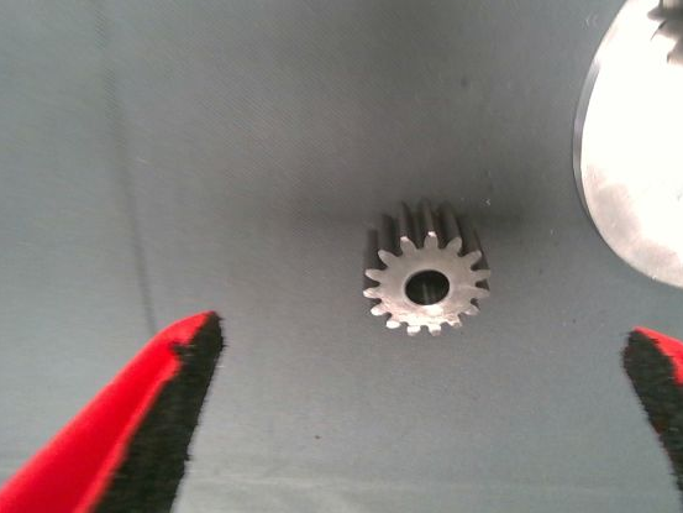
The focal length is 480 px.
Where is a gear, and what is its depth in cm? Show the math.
Position in the image: (427, 270)
Edge pixels: (424, 326), (431, 207)
Size in the image = √((431 - 424)² + (326 - 207)²) = 119 px
Physical size ≈ 4.0 cm
Depth = focal length · physical size / size in the image = 480 · 4.0 / 119 = 16.1 cm
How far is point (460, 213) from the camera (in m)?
0.170
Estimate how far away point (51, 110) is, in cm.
15.0
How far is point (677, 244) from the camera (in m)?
0.169
